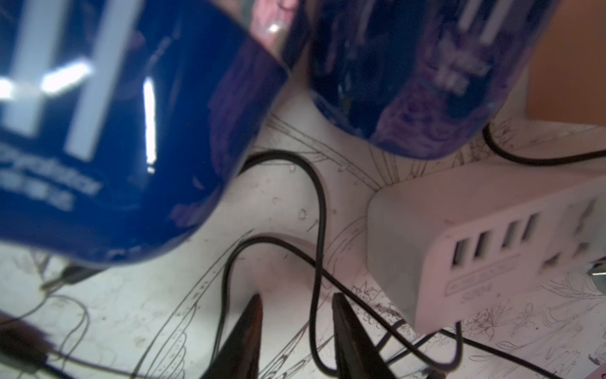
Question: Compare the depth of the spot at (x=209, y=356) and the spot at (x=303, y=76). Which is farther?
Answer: The more distant is the spot at (x=209, y=356).

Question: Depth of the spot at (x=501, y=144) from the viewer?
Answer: Approximately 10.1 cm.

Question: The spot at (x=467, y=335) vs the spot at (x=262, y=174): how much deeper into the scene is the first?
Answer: My estimate is 9.3 cm.

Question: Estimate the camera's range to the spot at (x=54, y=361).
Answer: Roughly 8.1 cm.

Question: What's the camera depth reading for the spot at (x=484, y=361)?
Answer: Depth: 19.8 cm.

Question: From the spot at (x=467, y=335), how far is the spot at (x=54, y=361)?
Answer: Close to 24.8 cm.

